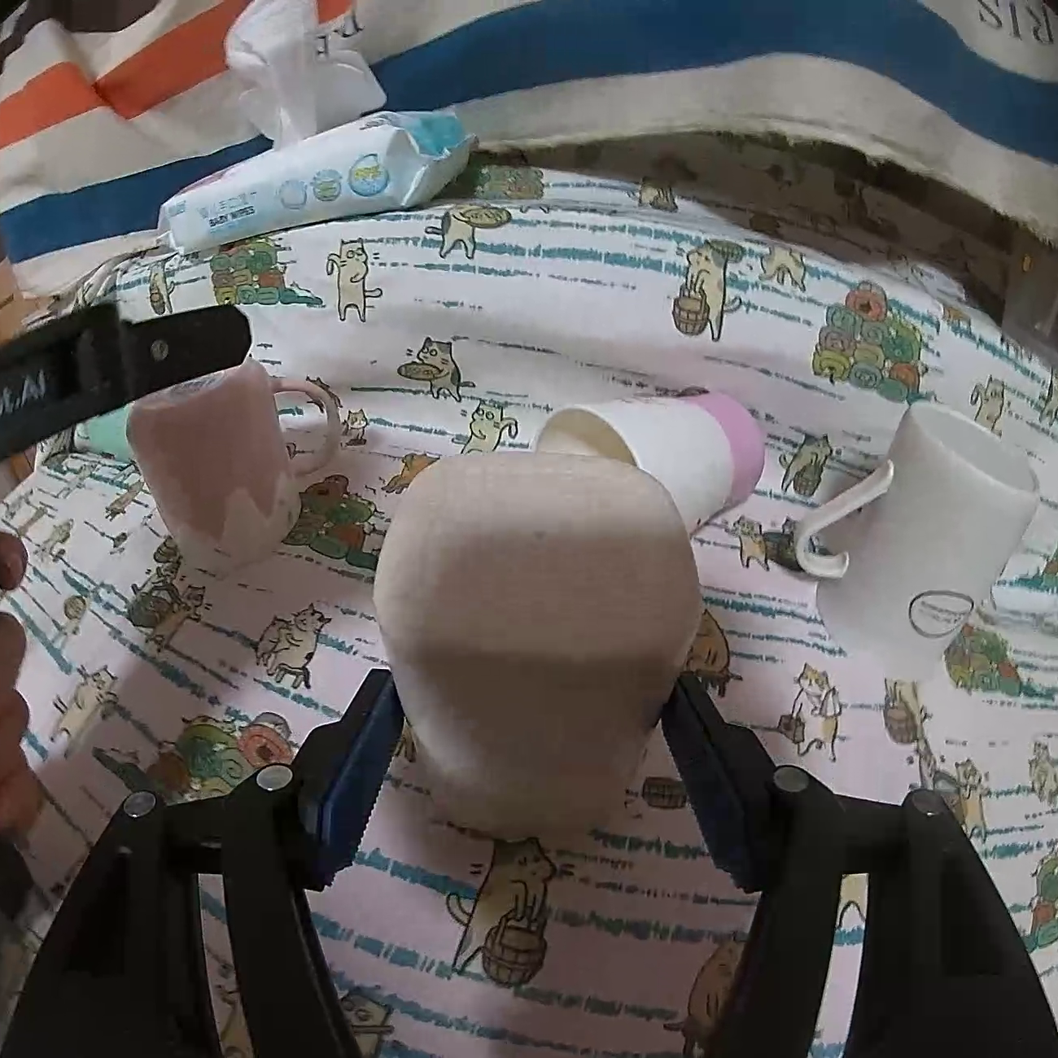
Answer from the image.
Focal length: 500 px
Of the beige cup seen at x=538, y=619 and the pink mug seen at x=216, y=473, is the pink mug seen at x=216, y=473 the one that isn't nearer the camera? yes
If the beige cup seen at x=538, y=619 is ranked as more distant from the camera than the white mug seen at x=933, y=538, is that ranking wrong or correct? wrong
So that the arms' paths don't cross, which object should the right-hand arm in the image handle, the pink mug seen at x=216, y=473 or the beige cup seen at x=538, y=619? the beige cup
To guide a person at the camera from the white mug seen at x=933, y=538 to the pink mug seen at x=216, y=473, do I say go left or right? left
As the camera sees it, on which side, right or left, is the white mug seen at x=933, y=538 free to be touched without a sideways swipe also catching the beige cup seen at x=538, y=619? right
